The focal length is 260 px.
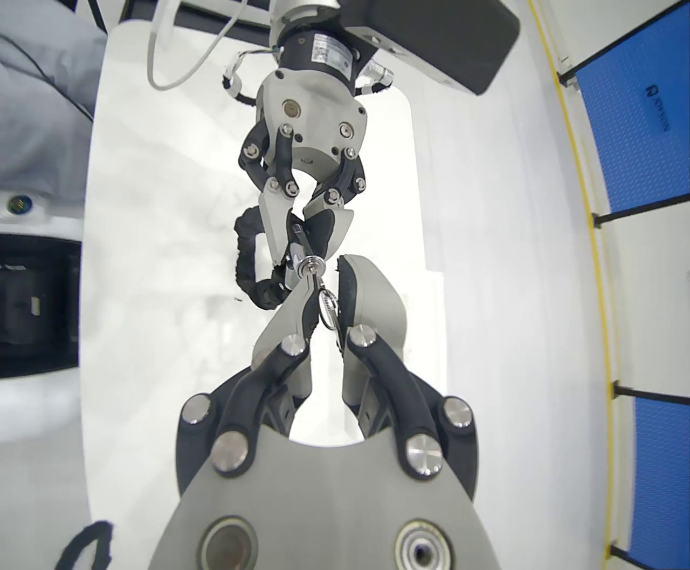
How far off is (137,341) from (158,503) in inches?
9.37

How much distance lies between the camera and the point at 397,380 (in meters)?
0.07

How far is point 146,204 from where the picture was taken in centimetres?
37.9

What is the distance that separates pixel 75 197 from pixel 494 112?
2.37 metres

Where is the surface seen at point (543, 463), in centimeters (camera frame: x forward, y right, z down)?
(153.6, 134.7, 124.5)

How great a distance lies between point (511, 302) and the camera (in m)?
1.60

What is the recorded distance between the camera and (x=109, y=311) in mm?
347

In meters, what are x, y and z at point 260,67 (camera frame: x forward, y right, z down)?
(0.471, -0.146, -0.389)

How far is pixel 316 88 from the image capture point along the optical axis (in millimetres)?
166

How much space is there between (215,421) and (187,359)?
0.38m

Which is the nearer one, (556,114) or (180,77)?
(180,77)

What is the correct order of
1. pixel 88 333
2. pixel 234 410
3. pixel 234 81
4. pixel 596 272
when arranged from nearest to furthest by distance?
1. pixel 234 410
2. pixel 234 81
3. pixel 88 333
4. pixel 596 272

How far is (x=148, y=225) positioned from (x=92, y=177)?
0.10 meters

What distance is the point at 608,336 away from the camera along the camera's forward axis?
6.772 ft

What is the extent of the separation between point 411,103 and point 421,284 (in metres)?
1.40

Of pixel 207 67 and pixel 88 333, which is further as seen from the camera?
pixel 207 67

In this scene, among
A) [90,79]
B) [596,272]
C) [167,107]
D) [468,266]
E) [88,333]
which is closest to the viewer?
[88,333]

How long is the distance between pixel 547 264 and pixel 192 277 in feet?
7.48

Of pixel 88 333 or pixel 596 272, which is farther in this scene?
pixel 596 272

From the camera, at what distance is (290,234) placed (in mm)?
174

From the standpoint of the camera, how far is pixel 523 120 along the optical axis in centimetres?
196.3

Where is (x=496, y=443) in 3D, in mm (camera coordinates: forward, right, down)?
(1394, 910, 976)

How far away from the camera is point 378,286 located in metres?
0.10
